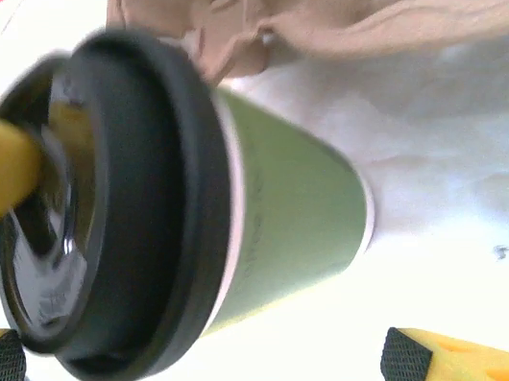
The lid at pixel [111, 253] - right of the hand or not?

nope

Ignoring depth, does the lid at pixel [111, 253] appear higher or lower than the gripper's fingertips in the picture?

higher

